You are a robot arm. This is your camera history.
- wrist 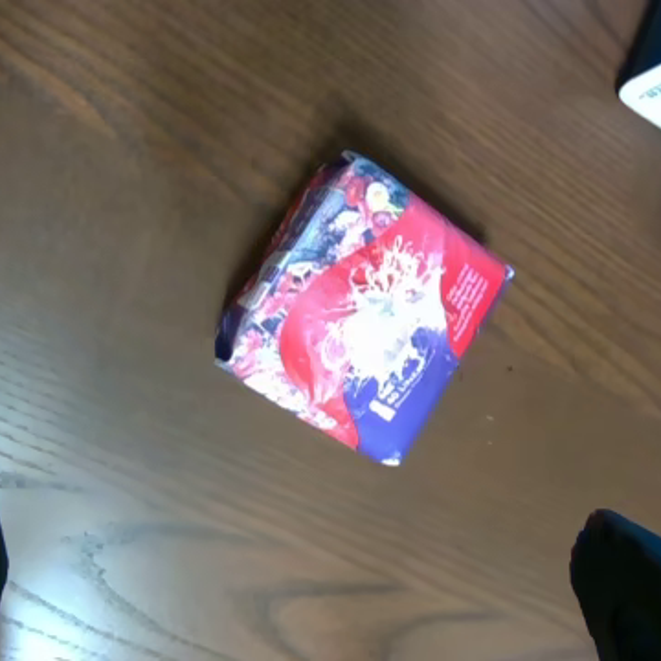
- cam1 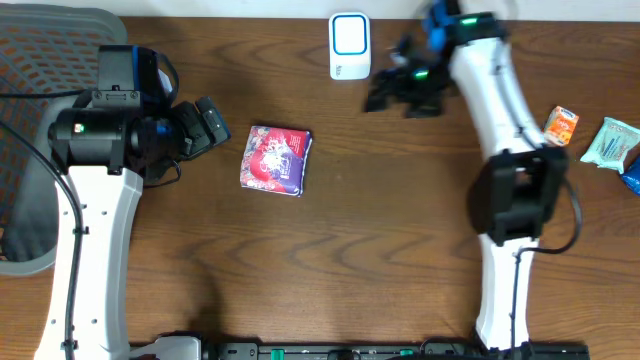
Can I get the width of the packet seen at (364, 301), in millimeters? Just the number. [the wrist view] 119
